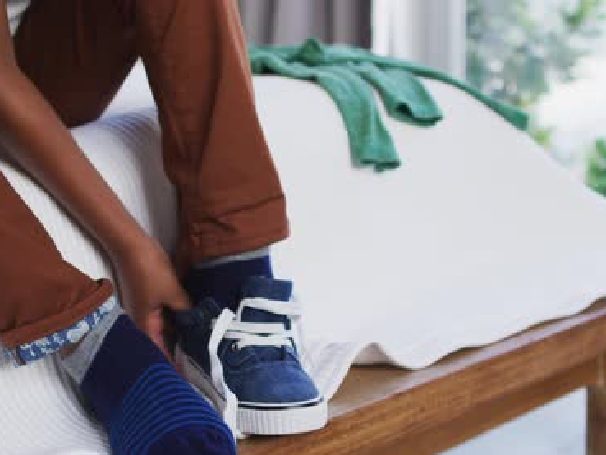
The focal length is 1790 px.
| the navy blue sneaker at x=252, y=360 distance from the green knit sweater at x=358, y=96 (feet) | 1.8 |
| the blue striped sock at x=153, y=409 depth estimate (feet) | 5.3 |
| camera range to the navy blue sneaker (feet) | 5.6 |
